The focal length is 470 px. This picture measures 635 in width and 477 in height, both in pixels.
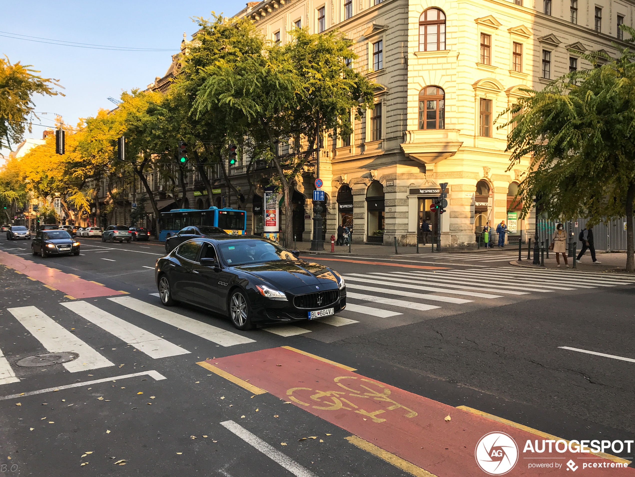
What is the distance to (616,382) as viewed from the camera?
4.99m

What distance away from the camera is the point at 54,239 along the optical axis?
24.8m

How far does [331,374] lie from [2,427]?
10.2 ft

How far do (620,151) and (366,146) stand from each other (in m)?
18.8

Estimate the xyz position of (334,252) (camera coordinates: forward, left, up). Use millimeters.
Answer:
(27000, -997, -775)

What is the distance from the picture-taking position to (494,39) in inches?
1211

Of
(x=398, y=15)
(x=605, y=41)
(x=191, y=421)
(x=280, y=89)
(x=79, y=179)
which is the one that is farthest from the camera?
(x=79, y=179)

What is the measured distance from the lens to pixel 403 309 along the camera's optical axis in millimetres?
8969

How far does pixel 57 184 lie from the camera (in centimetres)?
5381

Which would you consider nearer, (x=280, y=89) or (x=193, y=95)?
(x=280, y=89)

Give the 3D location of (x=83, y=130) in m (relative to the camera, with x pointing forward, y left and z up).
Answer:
(48.19, 24.00, 11.03)

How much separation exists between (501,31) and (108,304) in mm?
30769

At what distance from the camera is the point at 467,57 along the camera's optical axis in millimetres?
29500

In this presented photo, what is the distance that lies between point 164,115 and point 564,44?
30313mm

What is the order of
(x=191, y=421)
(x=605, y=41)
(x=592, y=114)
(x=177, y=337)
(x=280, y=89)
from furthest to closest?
(x=605, y=41)
(x=280, y=89)
(x=592, y=114)
(x=177, y=337)
(x=191, y=421)

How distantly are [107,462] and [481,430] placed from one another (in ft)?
9.52

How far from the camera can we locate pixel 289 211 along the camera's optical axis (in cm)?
2961

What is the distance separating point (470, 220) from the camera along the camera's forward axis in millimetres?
29500

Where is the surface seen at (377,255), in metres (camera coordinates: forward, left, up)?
(24.59, -3.14, -0.86)

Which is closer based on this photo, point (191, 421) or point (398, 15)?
point (191, 421)

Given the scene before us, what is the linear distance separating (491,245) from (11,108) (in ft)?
89.2

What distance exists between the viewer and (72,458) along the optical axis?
11.4 feet

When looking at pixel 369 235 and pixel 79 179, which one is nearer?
pixel 369 235
